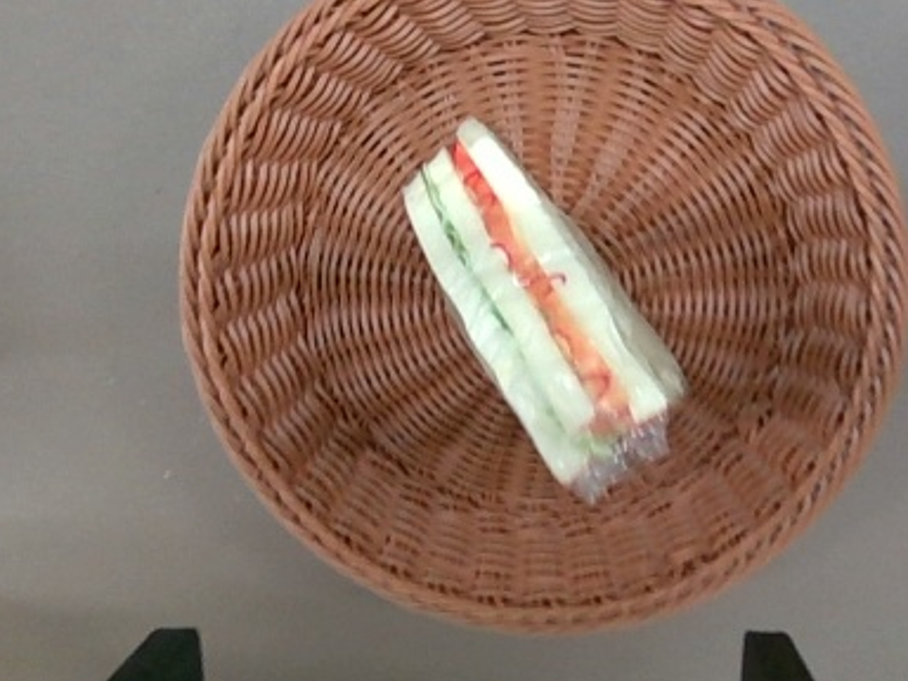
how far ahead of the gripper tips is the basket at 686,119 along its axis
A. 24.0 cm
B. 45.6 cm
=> A.
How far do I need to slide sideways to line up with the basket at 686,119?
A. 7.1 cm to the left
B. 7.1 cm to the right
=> B.
